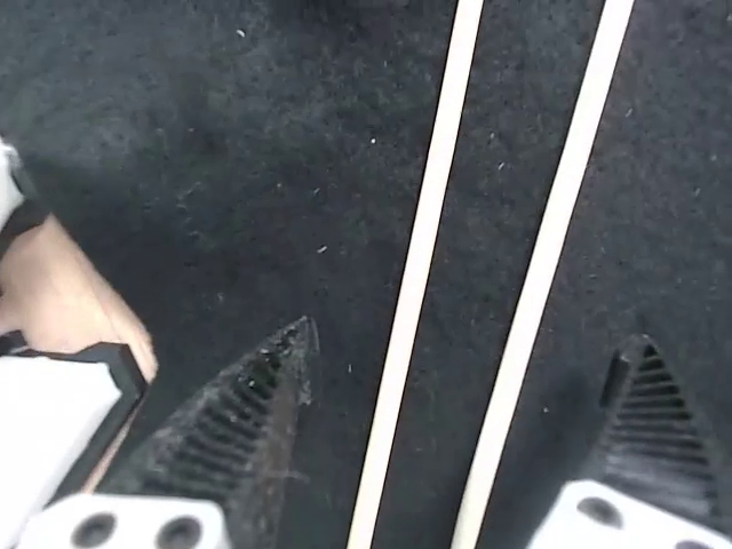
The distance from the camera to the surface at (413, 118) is 136mm.
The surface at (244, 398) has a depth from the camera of 101mm.
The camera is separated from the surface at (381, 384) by 139mm.
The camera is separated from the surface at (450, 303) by 138mm.
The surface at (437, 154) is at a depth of 136mm.
